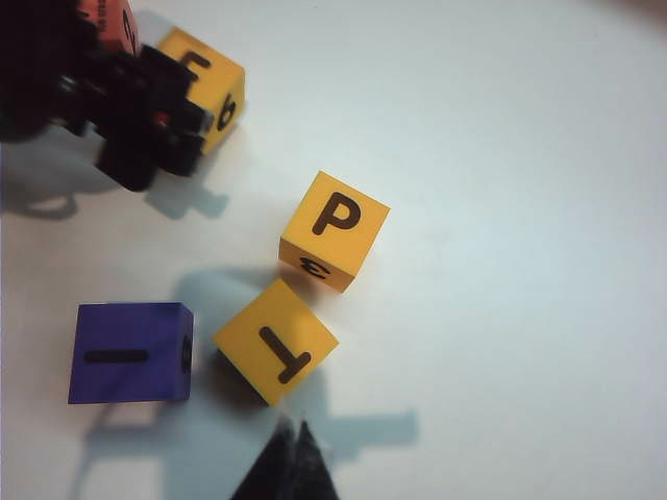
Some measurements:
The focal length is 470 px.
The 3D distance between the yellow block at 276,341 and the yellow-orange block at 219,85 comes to 0.154 meters.
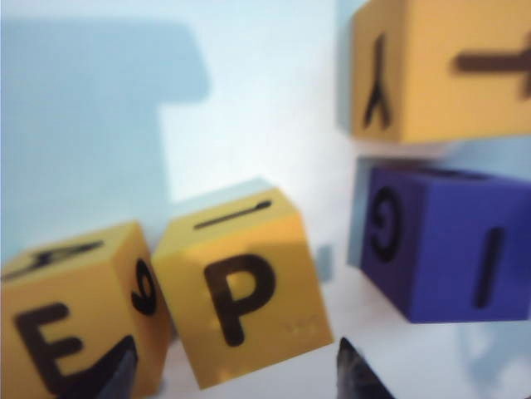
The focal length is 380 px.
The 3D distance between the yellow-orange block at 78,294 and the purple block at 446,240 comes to 0.123 meters.
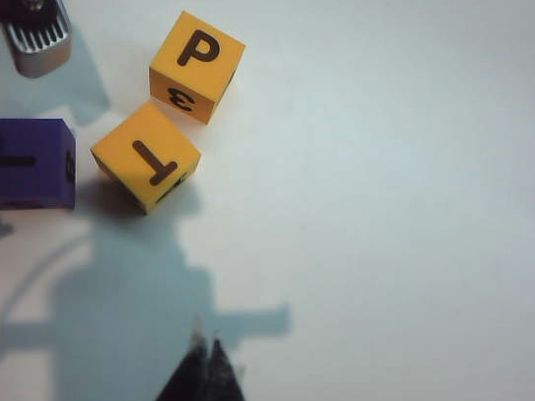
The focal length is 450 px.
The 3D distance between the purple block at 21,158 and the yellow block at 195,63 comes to 0.126 meters.
